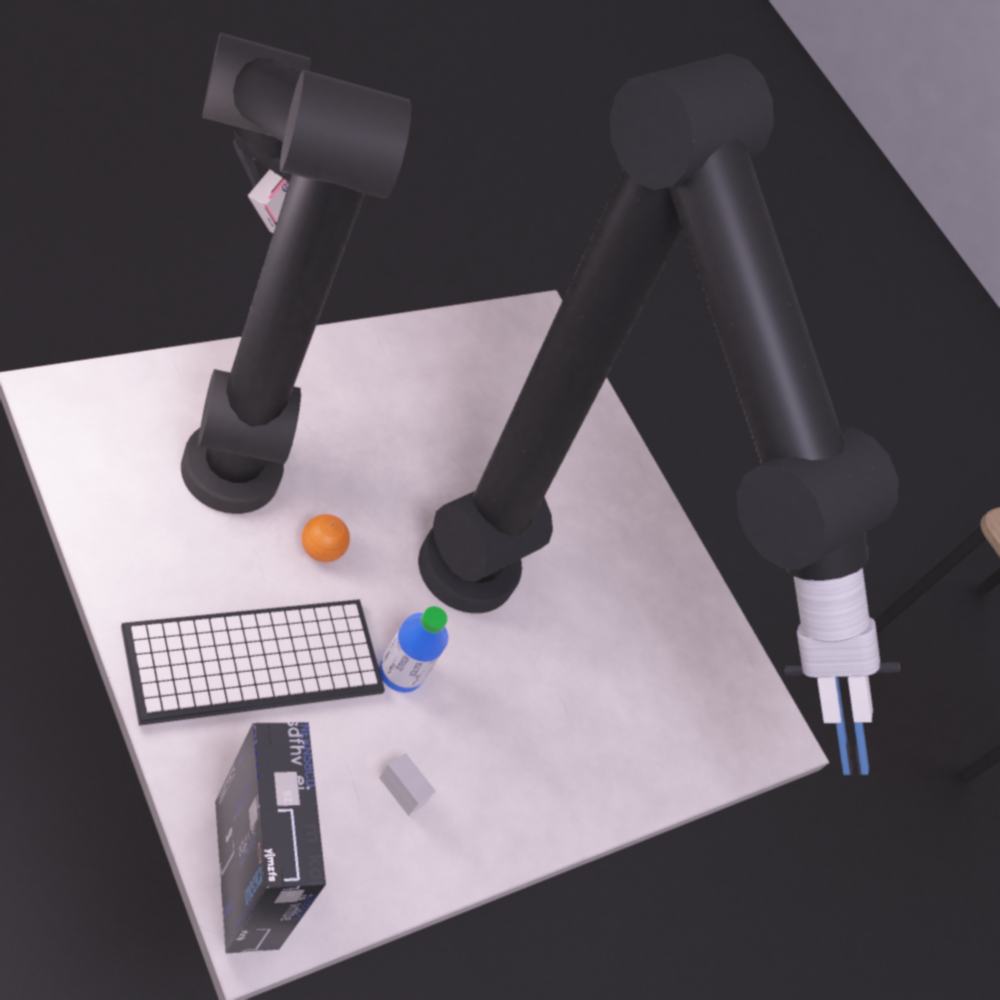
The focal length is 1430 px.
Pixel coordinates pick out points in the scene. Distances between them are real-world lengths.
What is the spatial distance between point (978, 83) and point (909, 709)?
1.909 meters

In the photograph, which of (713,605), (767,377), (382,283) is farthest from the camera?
(382,283)

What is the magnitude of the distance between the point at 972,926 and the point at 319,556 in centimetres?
181.9

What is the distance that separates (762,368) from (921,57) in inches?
127.97

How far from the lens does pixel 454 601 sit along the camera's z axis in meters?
1.862

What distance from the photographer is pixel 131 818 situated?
2457 millimetres

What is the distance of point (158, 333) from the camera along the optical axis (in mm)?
3052

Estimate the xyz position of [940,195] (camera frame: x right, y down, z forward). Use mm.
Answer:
(1308, -904, 4234)

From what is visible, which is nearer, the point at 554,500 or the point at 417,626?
the point at 417,626

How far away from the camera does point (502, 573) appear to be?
6.215 feet

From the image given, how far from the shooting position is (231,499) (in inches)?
71.49

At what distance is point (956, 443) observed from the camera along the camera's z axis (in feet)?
12.282

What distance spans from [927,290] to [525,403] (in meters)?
2.757

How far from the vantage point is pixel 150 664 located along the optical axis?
1.671 metres

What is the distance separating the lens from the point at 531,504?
68.68 inches

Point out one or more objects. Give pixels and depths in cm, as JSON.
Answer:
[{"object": "box", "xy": [269, 837], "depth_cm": 139.8}, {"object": "block", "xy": [407, 784], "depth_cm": 167.2}]

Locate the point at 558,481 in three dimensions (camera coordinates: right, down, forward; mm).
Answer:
(85, -27, 2062)

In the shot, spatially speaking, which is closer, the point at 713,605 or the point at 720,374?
the point at 713,605
